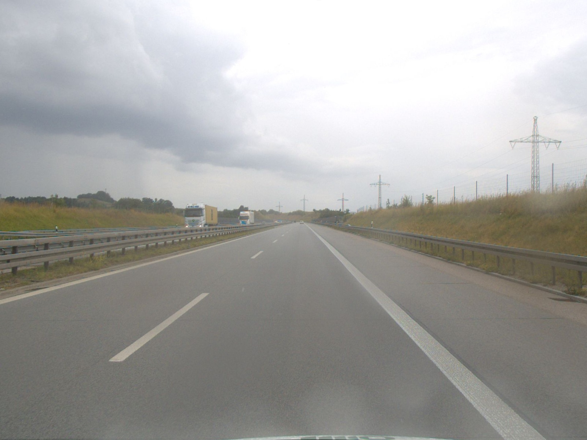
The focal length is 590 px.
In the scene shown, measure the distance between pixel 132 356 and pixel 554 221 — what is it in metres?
17.4

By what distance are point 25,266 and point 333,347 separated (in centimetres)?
1096

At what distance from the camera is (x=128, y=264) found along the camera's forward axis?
22073 millimetres

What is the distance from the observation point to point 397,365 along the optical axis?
6327 mm

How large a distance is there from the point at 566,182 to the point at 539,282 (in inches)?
410

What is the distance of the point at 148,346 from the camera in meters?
7.41

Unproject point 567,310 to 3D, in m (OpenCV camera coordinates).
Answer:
(4.85, 1.52, 10.33)

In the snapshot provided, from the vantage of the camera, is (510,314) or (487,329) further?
(510,314)

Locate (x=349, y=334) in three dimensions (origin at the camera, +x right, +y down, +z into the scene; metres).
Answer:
(0.75, 1.48, 8.01)

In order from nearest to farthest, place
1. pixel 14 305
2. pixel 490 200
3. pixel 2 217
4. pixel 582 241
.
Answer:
pixel 14 305 → pixel 582 241 → pixel 490 200 → pixel 2 217

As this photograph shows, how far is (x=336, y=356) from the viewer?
675 centimetres

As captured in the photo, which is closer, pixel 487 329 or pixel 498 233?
pixel 487 329

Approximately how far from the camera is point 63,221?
65103 millimetres

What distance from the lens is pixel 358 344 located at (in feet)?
24.8

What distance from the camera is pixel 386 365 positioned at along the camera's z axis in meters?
6.35

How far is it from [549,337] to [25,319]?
307 inches

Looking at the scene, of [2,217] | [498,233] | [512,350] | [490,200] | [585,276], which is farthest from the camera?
[2,217]

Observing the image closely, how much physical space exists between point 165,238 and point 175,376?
26.7m

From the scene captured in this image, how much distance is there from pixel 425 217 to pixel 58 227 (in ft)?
125

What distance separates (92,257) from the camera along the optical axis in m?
21.7

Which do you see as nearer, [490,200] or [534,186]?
[534,186]

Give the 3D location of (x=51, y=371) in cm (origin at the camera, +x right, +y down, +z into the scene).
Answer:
(-249, 149, 620)

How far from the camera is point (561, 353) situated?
678 cm
